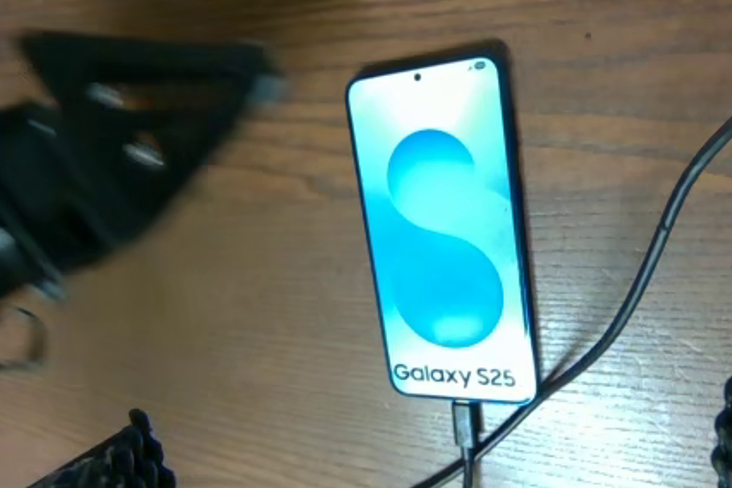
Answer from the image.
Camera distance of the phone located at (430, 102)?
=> About 0.241 metres.
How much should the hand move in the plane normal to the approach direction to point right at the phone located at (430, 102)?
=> 0.002 metres right, 0.030 metres up.
